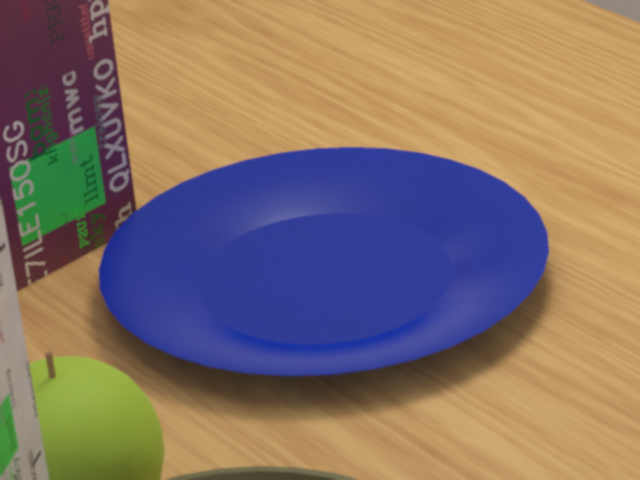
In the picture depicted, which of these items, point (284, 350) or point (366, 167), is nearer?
point (284, 350)

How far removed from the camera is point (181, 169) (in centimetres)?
101.9

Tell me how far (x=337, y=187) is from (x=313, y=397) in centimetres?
15.8

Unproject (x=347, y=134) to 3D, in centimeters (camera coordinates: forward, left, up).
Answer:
(103.8, -1.4, 5.2)

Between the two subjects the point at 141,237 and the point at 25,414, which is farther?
the point at 141,237

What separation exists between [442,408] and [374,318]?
0.224 feet

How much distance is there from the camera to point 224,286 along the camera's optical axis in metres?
0.912

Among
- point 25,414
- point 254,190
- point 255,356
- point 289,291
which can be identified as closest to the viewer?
point 25,414

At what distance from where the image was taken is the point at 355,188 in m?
0.969

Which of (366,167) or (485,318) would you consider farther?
(366,167)

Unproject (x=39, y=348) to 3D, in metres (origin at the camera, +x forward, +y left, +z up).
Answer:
(0.887, 0.118, -0.046)

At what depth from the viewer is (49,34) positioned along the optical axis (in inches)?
35.34

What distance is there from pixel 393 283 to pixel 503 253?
49mm

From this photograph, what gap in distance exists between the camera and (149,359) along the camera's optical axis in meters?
0.873

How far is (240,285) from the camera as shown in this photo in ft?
2.992

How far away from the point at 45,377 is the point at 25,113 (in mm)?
189

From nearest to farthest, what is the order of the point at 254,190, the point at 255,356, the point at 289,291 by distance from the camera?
the point at 255,356 < the point at 289,291 < the point at 254,190

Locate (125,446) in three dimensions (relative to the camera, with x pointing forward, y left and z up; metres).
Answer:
(0.736, 0.068, -0.072)

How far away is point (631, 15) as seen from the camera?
2.980 metres

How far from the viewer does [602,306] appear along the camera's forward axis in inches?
34.74

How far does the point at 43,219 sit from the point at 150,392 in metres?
0.116

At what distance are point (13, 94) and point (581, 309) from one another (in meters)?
0.256

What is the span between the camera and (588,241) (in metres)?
0.930
